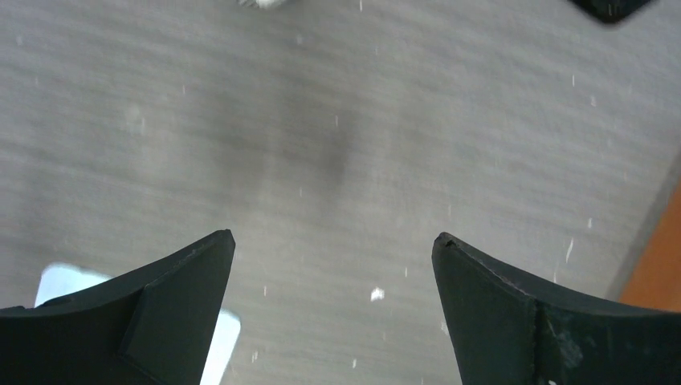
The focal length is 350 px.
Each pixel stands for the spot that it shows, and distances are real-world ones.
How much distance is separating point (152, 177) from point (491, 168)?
229mm

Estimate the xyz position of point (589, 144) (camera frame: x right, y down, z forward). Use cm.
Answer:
(18.1, -3.7, 24.6)

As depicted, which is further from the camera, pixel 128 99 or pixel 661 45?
pixel 661 45

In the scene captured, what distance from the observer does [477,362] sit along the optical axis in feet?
0.338

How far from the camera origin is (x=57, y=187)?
0.719ft

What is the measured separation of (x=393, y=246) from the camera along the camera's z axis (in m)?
0.252

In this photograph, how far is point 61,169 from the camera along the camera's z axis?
21.7 cm

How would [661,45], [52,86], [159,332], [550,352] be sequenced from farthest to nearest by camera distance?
[661,45] > [52,86] > [159,332] > [550,352]

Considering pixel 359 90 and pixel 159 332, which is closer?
pixel 159 332

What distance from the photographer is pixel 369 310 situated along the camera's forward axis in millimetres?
264

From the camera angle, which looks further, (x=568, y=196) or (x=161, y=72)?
(x=568, y=196)

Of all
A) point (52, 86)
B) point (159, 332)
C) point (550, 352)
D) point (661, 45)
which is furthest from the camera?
point (661, 45)

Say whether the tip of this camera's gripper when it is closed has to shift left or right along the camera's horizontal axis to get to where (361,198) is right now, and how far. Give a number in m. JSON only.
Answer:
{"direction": "right", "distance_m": 0.021}

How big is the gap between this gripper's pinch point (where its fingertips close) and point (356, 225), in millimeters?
97

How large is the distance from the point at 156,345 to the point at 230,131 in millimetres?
156

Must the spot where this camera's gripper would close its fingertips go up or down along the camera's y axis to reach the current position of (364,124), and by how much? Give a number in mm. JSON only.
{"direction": "up", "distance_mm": 65}

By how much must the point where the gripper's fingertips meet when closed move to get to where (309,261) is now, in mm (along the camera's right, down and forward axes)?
(-16, 28, 99)

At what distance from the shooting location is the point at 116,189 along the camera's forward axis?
8.79 inches

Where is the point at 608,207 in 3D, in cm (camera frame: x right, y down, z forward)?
(20.6, 0.8, 26.1)

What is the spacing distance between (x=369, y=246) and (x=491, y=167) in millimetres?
103

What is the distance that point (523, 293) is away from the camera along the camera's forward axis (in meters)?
0.081

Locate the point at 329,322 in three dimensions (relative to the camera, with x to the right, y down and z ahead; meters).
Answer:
(-0.005, 0.095, 0.263)

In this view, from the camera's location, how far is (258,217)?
23.7 centimetres

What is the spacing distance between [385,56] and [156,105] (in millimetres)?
146

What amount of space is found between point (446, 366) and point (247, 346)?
16.2 cm

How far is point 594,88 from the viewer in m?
0.236

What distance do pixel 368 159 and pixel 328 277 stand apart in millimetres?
90
